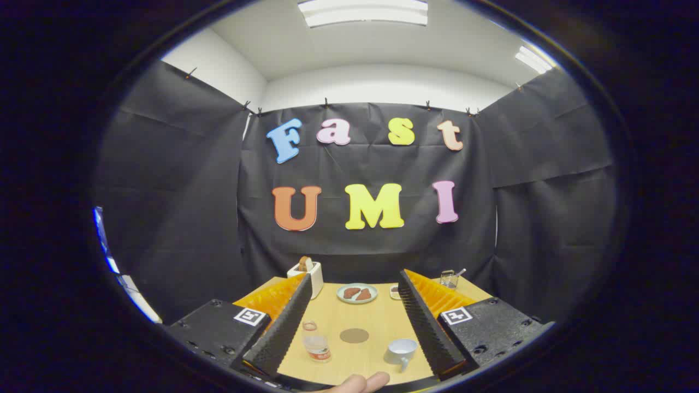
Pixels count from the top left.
how far is the pale plate located at (357, 294) from the white toaster located at (317, 279) in real life
=> 213 mm
Please tell me the depth of the round brown coaster located at (355, 335) as seen from the camera.
=> 438 mm
For this image, determine the depth of the wooden table located at (377, 317).
=> 549 mm
What distance is there between the spot at (394, 166) and the wooden table located at (377, 317)?
=> 951 mm
Find the distance between the white toaster located at (317, 279) and the camera.
=> 777 mm
Which object lies further away from the lens, the spot at (319, 77) or the pale plate located at (357, 294)?
=> the spot at (319, 77)
Compute the norm of the vector from the round brown coaster located at (355, 335) to the spot at (286, 159).
=> 1167 mm
